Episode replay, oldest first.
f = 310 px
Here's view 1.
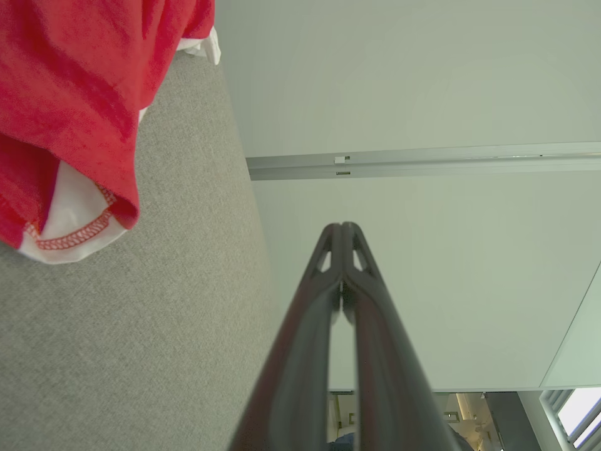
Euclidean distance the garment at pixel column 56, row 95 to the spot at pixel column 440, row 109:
65.8 cm
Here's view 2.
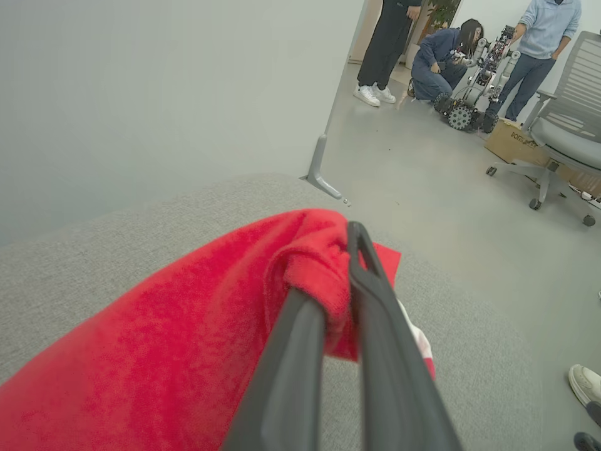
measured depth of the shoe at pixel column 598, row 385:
68.9 cm
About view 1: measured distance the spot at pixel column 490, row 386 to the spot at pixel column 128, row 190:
143.4 cm
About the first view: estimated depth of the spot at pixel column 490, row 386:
113.1 cm
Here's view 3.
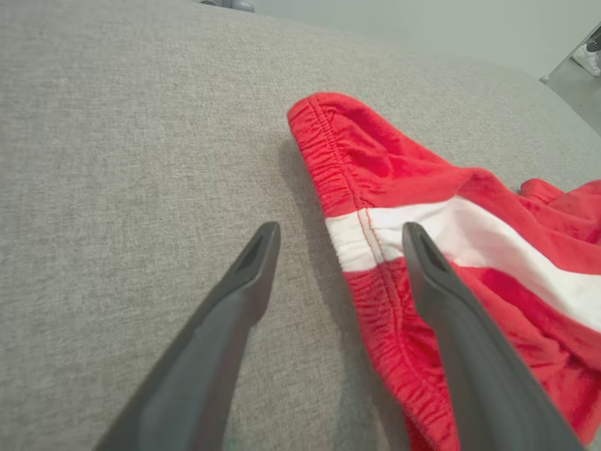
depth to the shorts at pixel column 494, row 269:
12.9 cm
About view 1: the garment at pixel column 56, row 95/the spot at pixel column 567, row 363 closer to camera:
the garment at pixel column 56, row 95
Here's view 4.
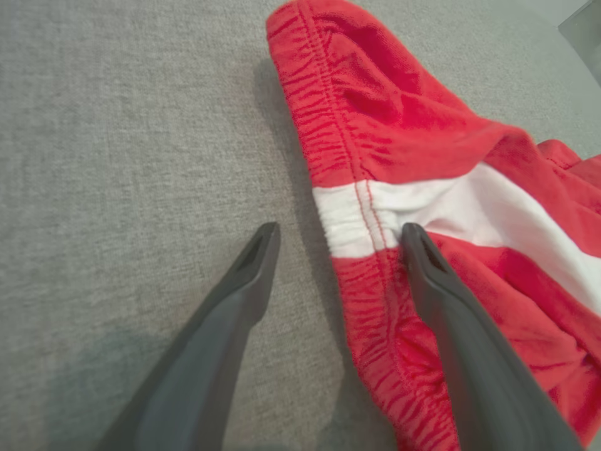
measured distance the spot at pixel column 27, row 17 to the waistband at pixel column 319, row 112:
10.4 cm
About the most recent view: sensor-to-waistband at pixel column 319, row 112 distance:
10.3 cm
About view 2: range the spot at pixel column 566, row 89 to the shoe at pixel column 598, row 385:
171.7 cm
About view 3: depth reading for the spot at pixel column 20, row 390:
9.7 cm
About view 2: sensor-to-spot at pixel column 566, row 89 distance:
159.8 cm
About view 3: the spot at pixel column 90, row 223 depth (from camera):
12.7 cm
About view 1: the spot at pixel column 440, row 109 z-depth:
61.8 cm
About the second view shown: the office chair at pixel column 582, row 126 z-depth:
161.8 cm
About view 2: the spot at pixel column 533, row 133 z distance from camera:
164.3 cm
